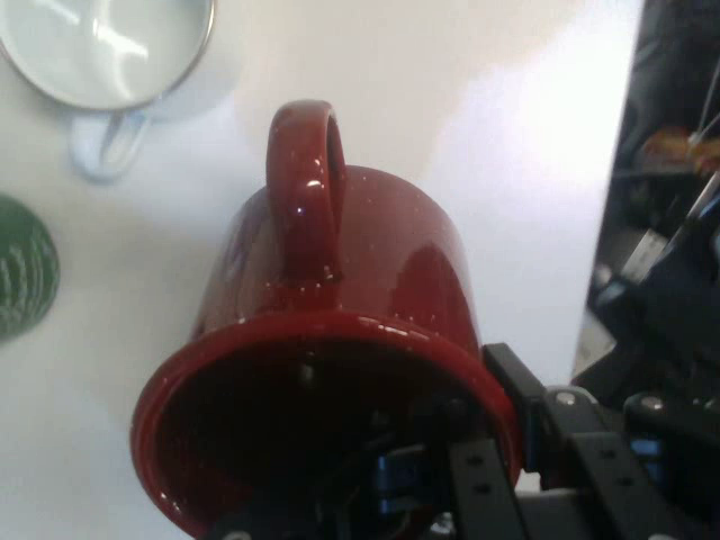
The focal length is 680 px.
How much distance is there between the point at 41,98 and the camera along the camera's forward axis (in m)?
0.33

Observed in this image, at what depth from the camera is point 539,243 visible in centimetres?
33.2

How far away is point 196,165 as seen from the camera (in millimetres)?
332

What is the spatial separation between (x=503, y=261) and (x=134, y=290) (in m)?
0.18

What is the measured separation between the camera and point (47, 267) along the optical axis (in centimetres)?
32.9

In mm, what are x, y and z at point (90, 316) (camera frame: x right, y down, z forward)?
(-136, 24, 345)

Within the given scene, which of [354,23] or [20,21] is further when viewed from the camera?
[354,23]

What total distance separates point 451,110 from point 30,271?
0.21 meters

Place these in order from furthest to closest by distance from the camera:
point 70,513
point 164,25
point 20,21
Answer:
point 70,513, point 164,25, point 20,21

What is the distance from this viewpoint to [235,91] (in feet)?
1.07

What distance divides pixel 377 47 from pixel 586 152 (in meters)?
0.11

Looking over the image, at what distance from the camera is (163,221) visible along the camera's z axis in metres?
0.34

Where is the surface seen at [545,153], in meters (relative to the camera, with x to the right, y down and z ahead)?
(0.088, -0.055, 0.327)

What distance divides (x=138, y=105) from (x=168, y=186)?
64mm

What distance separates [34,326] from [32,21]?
14.7 centimetres

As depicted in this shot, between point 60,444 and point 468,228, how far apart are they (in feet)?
0.78

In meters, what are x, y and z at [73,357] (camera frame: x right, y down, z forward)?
(-0.146, 0.045, 0.348)

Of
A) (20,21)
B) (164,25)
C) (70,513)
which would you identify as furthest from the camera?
(70,513)

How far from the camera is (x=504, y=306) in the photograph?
1.106 ft

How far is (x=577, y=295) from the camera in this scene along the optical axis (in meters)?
0.34

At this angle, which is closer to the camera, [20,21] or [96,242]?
[20,21]

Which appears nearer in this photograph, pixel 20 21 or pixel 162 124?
pixel 20 21

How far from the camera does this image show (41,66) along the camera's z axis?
0.29 metres
